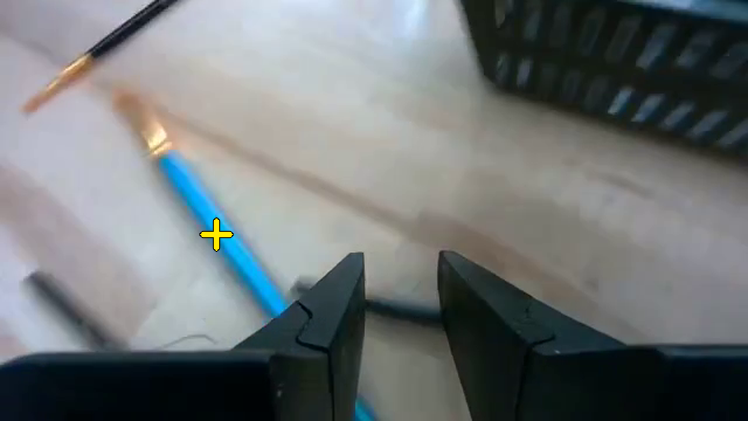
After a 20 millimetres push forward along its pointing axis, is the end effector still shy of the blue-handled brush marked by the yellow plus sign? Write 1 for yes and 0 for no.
1
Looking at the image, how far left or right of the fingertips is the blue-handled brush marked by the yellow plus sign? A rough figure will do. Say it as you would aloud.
Left: sixty-seven millimetres.
